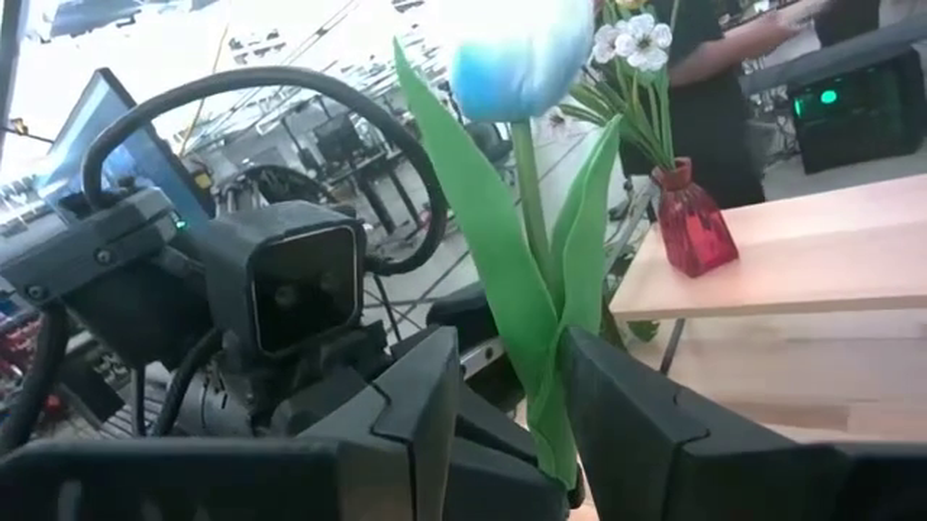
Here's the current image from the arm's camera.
What distance lies between the red vase and the tips of the gripper?
Approx. 16.5 inches.
